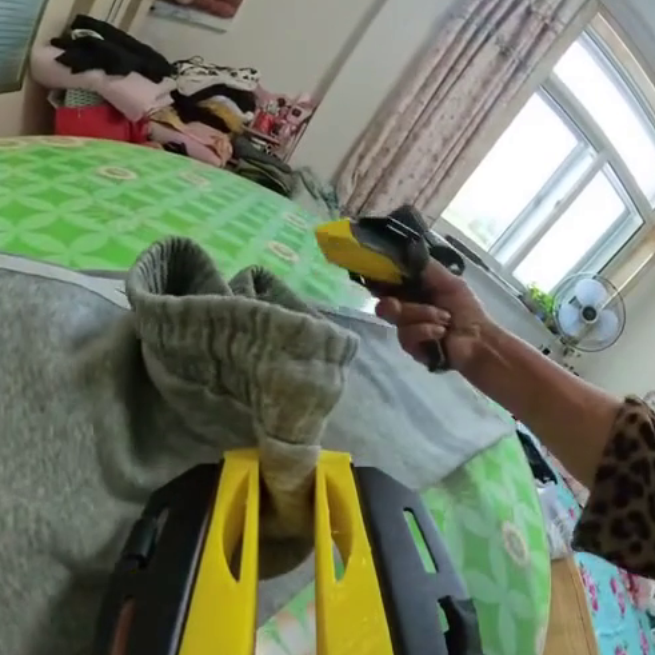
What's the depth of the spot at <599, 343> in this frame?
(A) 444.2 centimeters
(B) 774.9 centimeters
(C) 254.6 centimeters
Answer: (C)
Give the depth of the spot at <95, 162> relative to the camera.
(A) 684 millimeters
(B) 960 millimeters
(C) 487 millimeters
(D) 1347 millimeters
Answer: (A)
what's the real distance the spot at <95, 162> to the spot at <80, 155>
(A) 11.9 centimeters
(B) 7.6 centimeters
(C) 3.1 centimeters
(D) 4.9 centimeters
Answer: (D)
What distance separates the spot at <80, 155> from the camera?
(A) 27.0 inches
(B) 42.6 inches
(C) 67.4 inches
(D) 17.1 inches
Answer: (A)
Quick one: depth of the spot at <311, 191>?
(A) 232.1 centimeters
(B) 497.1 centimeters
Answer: (A)
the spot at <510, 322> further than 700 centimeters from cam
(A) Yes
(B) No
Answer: (B)
